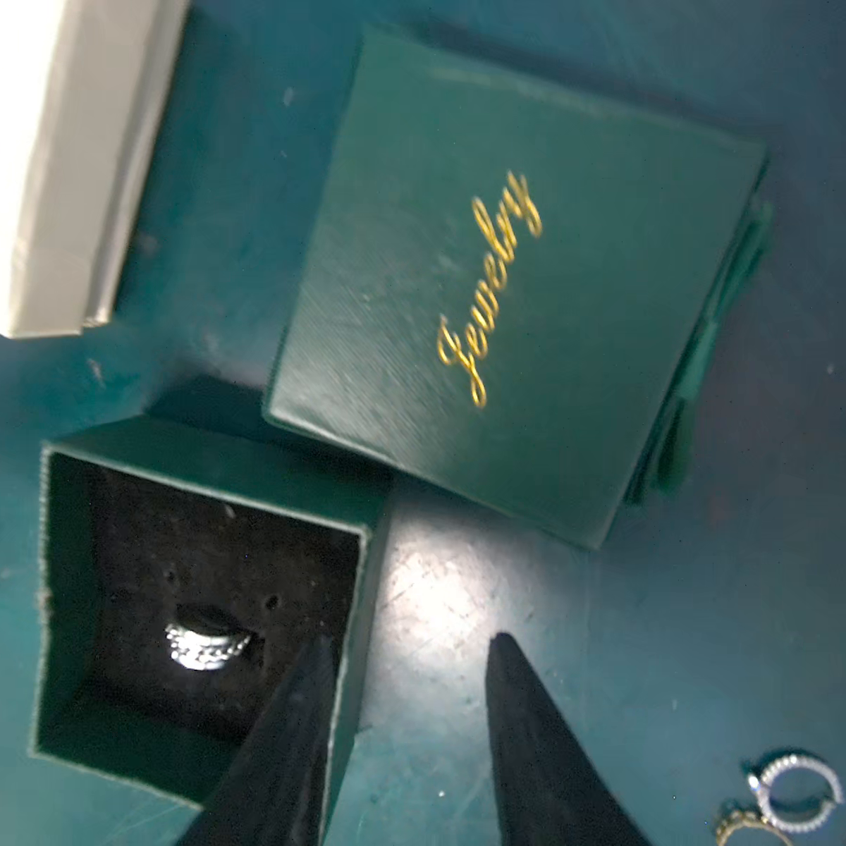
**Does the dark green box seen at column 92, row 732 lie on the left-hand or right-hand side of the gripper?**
left

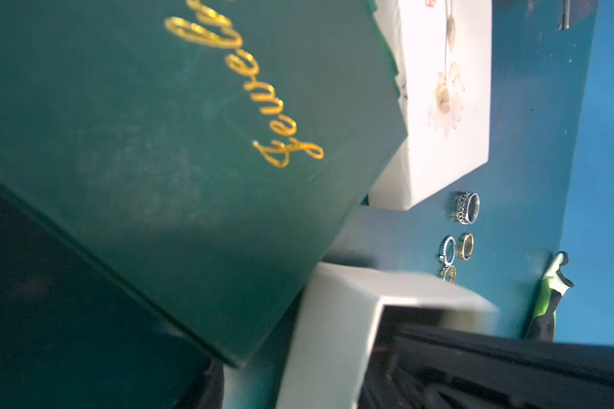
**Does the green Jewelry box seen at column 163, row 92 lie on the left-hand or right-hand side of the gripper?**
left

